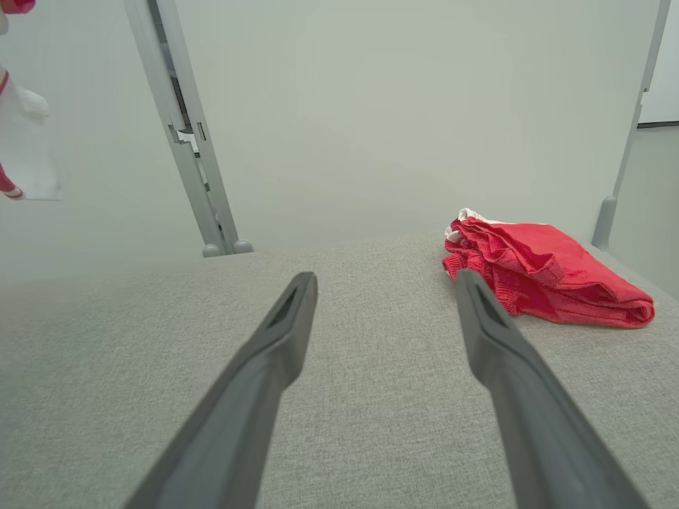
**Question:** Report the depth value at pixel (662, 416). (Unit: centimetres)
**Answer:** 20.8cm.

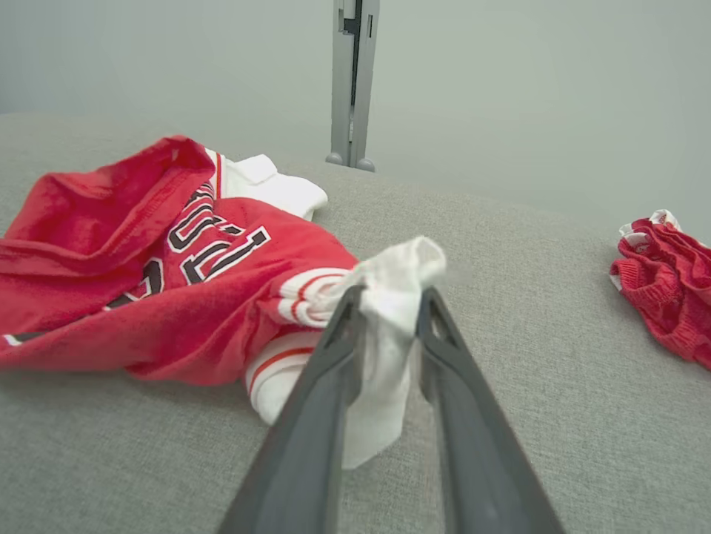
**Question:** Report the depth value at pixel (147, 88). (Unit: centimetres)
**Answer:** 82.8cm.

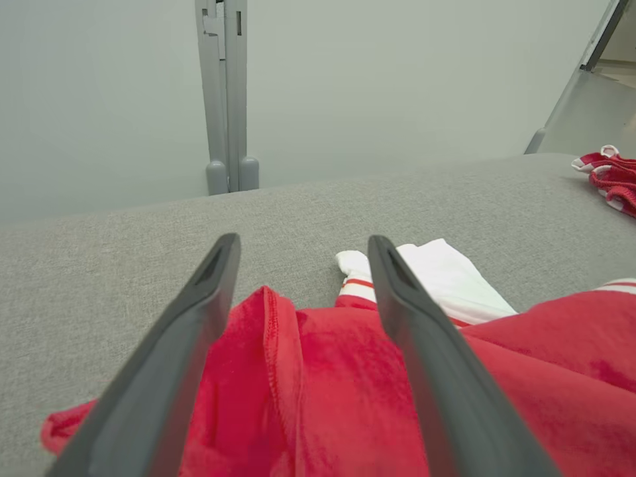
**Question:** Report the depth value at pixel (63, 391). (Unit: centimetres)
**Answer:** 16.5cm.

